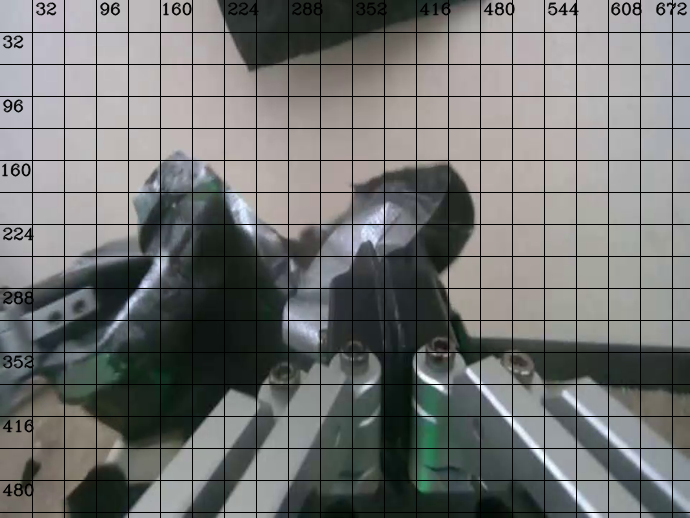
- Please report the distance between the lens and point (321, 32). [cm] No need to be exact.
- ~37cm
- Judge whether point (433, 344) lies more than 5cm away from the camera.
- yes
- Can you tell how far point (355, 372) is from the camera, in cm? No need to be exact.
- ~9cm
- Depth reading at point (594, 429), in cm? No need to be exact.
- ~7cm
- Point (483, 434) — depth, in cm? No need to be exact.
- ~8cm
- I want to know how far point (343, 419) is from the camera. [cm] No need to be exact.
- ~8cm
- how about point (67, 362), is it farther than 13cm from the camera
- yes
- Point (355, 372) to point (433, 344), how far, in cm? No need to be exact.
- ~2cm
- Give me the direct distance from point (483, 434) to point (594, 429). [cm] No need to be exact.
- ~2cm
